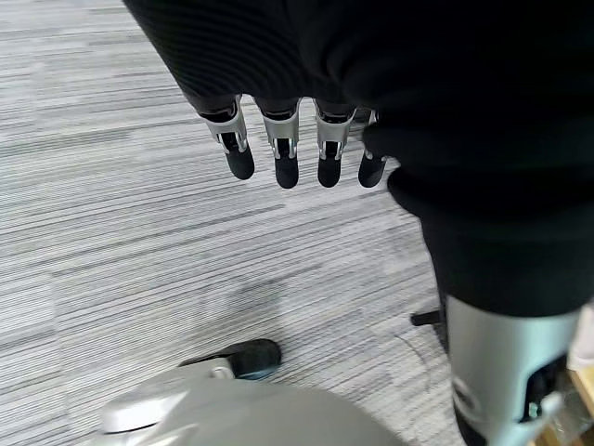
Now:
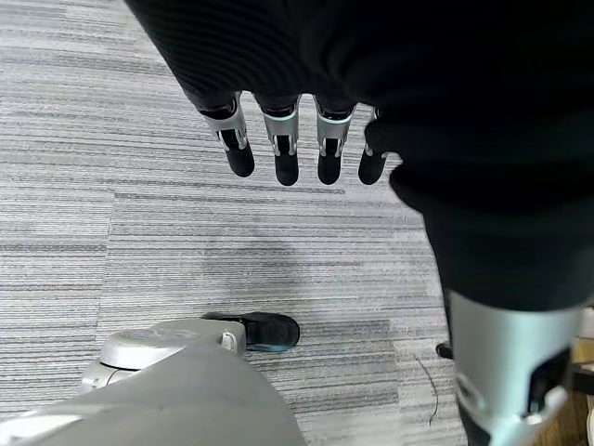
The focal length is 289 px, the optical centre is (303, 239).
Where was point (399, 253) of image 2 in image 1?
[350, 245]
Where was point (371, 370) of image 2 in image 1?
[359, 361]
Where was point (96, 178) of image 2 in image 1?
[27, 264]
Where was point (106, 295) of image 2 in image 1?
[69, 380]
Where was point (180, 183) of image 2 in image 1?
[117, 243]
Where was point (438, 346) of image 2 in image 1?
[412, 317]
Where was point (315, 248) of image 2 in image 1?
[272, 265]
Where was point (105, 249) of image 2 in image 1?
[55, 333]
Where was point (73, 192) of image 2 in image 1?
[6, 285]
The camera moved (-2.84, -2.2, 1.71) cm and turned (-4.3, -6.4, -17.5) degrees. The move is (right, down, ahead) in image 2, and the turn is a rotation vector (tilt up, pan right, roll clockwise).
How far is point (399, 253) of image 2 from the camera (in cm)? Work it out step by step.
Match in image 1: (350, 245)
Lens distortion: small
With the camera's turn undone = (350, 245) rotated by (4.3, 6.4, 17.5) degrees = (383, 243)
Parallax in x = 383 − 399 = -16 px
Pixels from centre = 383 − 303 = 80 px
Depth = (focal length × move right − pixels from centre × move ahead) / parallax = (289 × (-2.84) − 80 × 1.71) / (-16) = (-820.76 − 136.8) / (-16) = -957.56 / (-16) = 59.8 cm
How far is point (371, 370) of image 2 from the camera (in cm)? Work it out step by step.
Match in image 1: (359, 361)
Lens distortion: small
With the camera's turn undone = (359, 361) rotated by (4.3, 6.4, 17.5) degrees = (354, 354)
Parallax in x = 354 − 371 = -17 px
Pixels from centre = 354 − 303 = 51 px
Depth = (focal length × move right − pixels from centre × move ahead) / parallax = (289 × (-2.84) − 51 × 1.71) / (-17) = (-820.76 − 87.21) / (-17) = -907.97 / (-17) = 53.4 cm
